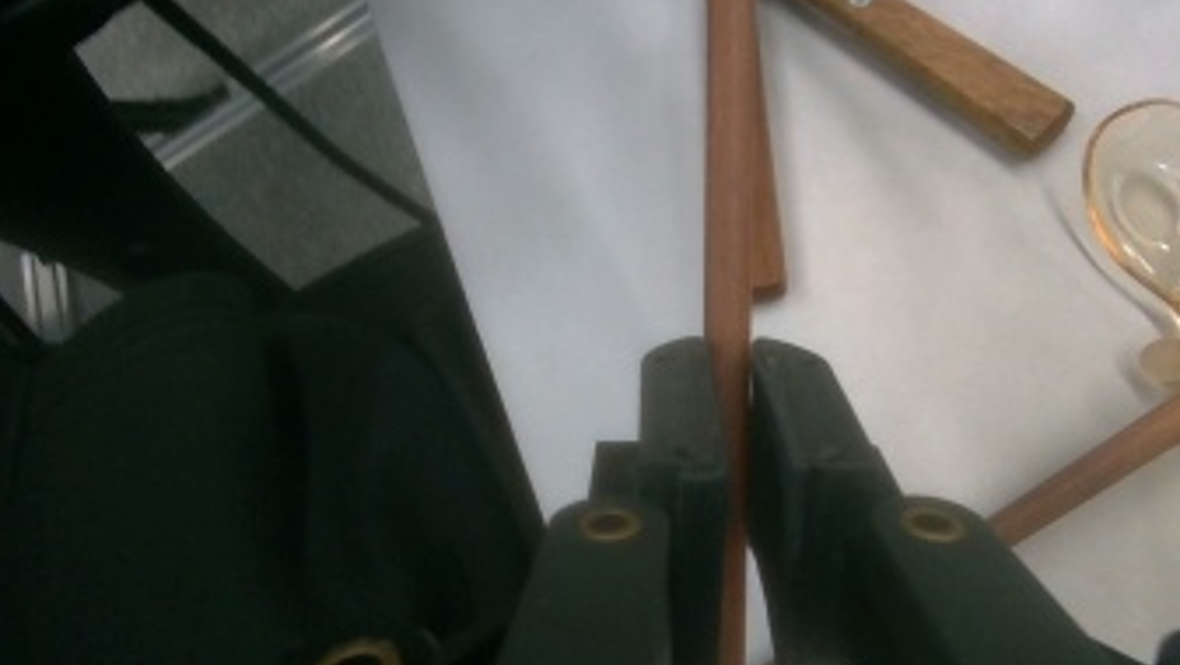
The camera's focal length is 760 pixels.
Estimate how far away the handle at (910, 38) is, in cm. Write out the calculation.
Actual span ≈ 1.5 cm
Edges: (893, 65), (925, 15)
Span in pixels = √((925 − 893)² + (65 − 15)²) = 59 px
Distance from the camera = focal length × actual span ÷ span in pixels = 760 × 1.5 ÷ 59 = 19.3 cm
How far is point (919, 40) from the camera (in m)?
0.190
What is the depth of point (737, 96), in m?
0.093
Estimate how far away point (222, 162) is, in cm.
118.4
